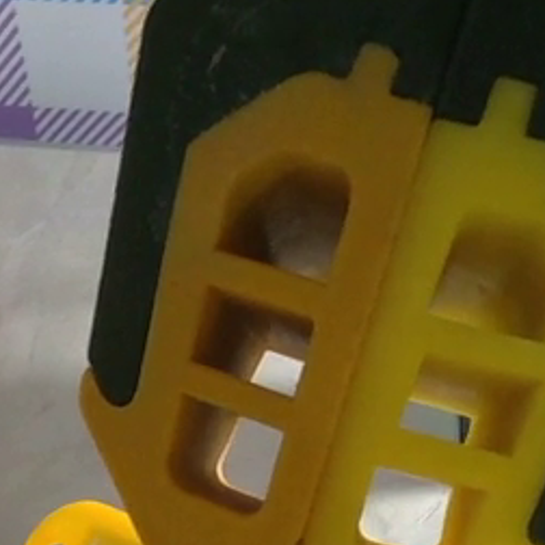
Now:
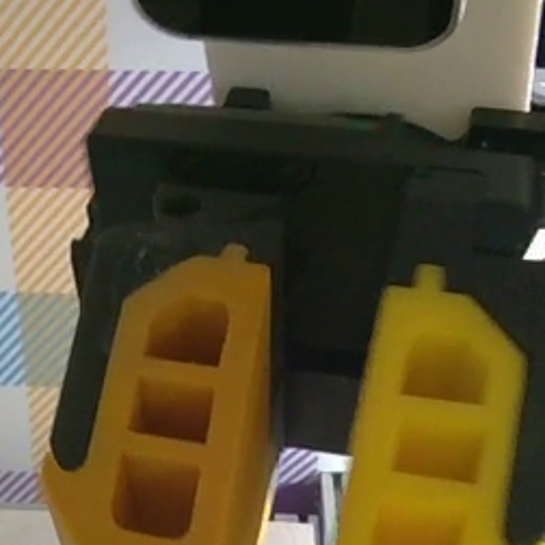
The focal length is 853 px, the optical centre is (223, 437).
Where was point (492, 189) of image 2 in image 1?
moved
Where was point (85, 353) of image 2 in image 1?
moved
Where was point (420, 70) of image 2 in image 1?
out of view
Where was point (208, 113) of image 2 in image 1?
moved
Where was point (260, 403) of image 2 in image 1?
moved
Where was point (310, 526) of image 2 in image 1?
hidden
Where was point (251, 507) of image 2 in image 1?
moved
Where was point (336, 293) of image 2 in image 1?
moved
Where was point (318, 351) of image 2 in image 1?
moved
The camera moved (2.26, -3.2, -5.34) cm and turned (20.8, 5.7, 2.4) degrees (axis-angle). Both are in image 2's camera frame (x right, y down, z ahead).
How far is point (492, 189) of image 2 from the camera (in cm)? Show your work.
Same point in image 1: it moved, so can't triangulate
Depth: about 12.2 cm
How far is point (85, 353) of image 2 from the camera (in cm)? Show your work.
Same point in image 1: it moved, so can't triangulate
Depth: about 11.8 cm
